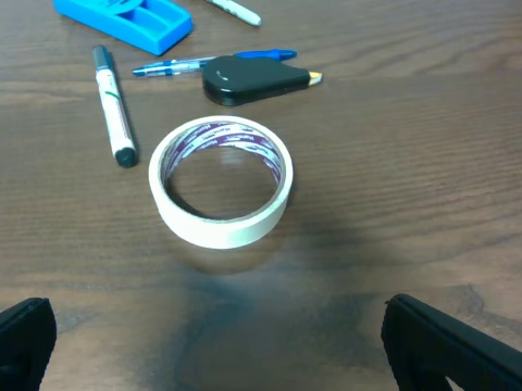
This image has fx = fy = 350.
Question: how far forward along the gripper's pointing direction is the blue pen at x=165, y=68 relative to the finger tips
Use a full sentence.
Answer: Projected onto the approach axis, the distance from the fingertips to the blue pen at x=165, y=68 comes to 25.0 centimetres.

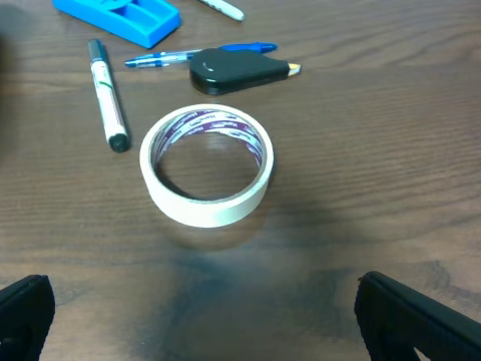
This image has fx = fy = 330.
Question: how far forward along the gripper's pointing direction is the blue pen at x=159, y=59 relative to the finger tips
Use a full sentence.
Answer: Projected onto the approach axis, the distance from the fingertips to the blue pen at x=159, y=59 comes to 25.0 centimetres.

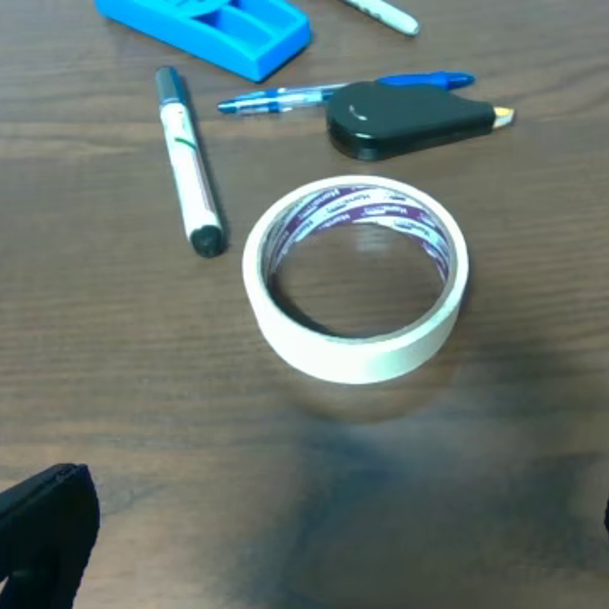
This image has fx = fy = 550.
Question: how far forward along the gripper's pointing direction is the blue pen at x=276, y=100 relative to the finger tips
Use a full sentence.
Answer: Projected onto the approach axis, the distance from the fingertips to the blue pen at x=276, y=100 comes to 25.0 centimetres.

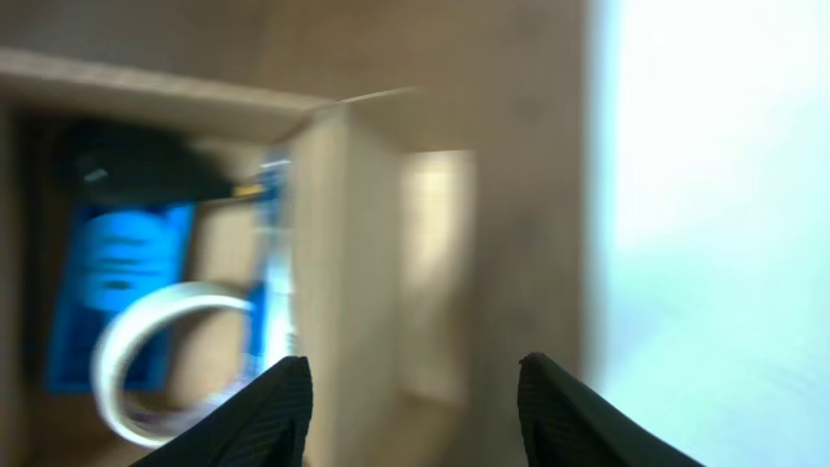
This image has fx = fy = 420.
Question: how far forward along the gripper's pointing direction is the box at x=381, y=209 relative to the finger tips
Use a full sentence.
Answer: Projected onto the approach axis, the distance from the fingertips to the box at x=381, y=209 comes to 23.7 centimetres.

